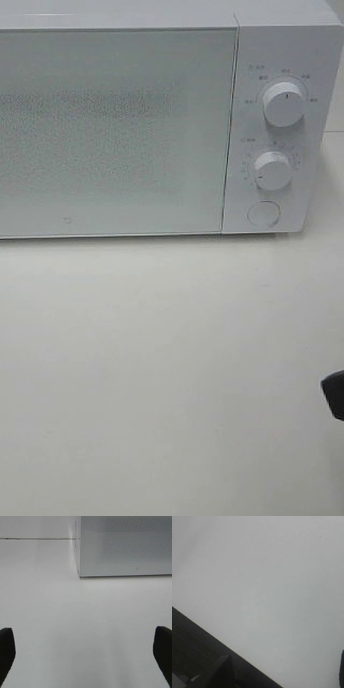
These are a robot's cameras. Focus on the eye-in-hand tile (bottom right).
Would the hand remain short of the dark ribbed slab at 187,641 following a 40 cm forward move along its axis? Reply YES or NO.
NO.
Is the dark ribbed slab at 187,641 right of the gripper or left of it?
My answer: left.
